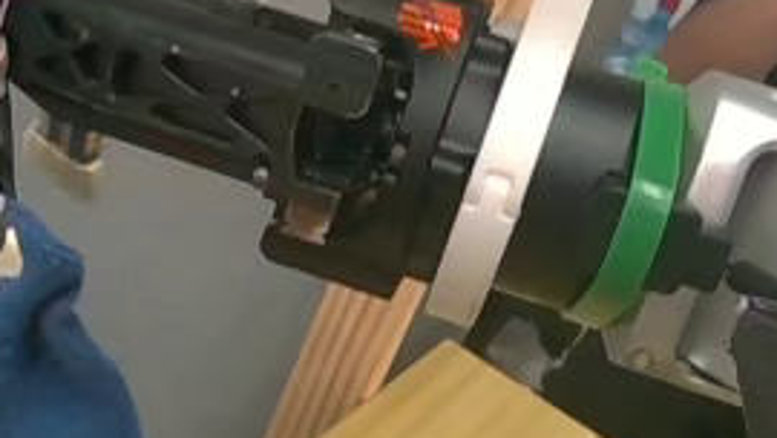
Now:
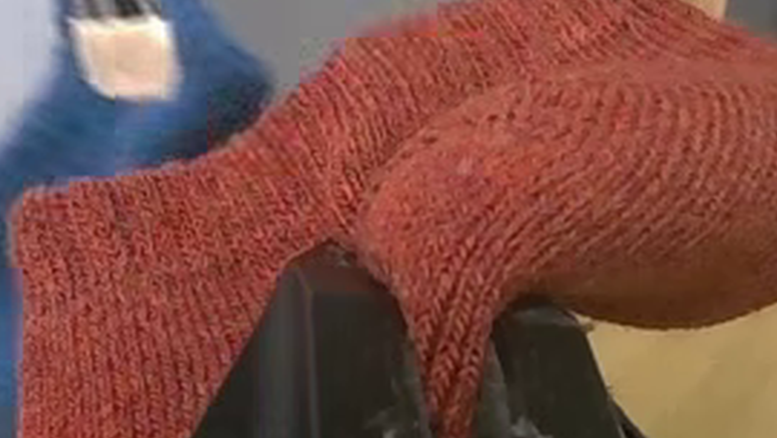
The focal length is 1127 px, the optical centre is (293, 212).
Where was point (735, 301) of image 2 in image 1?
on the gripper
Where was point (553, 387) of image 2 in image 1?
on the gripper
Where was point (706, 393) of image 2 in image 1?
out of view
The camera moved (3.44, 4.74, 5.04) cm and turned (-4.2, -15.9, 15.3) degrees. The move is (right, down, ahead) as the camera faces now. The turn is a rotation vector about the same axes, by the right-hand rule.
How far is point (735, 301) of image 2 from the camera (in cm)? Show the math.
Same point in image 1: it moves with the camera, so can't triangulate
Depth by eye: about 10.0 cm
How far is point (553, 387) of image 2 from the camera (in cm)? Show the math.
Same point in image 1: it moves with the camera, so can't triangulate
Depth by eye: about 7.5 cm
